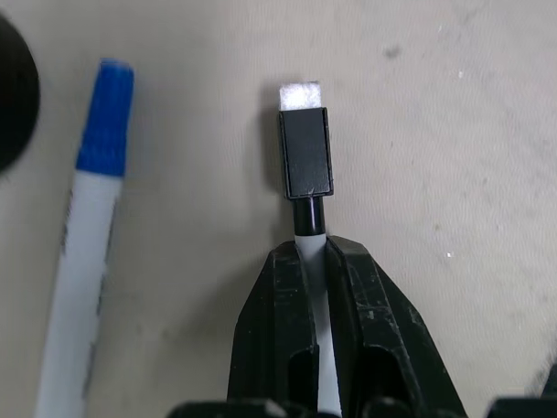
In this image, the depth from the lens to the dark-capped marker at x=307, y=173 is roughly 92mm.
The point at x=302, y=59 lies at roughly 108mm from the camera.
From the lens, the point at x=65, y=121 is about 106mm away.
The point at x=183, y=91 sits 108mm from the camera.
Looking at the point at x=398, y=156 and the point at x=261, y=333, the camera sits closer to the point at x=261, y=333.
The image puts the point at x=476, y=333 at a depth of 112mm.
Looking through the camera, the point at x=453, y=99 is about 109mm away.
